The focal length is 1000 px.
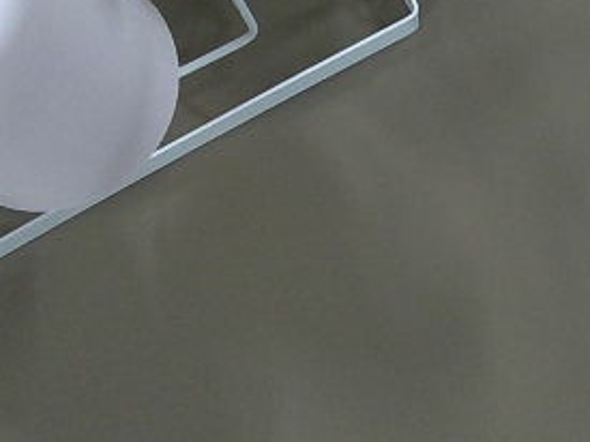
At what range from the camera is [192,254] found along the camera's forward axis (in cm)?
37.0

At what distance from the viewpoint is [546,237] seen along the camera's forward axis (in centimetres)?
35.2

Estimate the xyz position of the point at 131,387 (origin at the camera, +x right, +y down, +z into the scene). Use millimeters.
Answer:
(-57, 59, 364)

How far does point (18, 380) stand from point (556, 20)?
0.237 metres

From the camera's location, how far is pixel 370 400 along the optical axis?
35.1 cm

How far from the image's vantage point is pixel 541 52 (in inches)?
14.36

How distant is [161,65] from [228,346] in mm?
118

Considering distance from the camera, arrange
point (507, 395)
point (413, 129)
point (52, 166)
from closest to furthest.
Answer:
point (52, 166), point (507, 395), point (413, 129)

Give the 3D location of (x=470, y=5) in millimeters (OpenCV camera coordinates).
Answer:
(66, -82, 372)

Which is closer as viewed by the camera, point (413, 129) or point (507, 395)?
point (507, 395)

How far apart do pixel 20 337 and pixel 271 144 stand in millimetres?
114

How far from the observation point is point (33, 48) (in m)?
0.229

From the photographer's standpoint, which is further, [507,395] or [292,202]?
[292,202]

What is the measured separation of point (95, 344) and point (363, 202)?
0.109 meters

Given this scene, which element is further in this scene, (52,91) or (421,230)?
(421,230)

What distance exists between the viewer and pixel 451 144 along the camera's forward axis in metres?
0.363

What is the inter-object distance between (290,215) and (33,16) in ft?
0.518

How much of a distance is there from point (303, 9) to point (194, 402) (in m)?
0.151

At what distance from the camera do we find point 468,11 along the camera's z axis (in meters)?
0.372

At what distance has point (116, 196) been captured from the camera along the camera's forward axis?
37.8cm

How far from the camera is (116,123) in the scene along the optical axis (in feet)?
0.881

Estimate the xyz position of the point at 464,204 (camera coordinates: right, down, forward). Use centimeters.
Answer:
(6.2, -0.6, 35.9)

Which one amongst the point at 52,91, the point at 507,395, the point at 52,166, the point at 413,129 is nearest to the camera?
the point at 52,91
